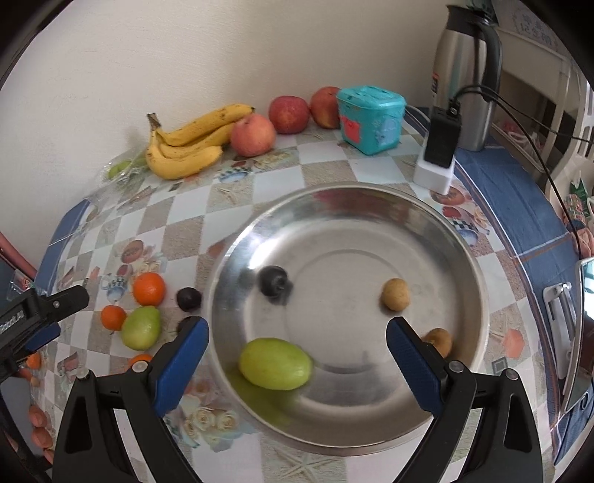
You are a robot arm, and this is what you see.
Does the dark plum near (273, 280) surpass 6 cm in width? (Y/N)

N

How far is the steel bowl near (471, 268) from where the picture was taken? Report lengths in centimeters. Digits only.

15.0

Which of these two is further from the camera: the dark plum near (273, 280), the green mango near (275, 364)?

dark plum

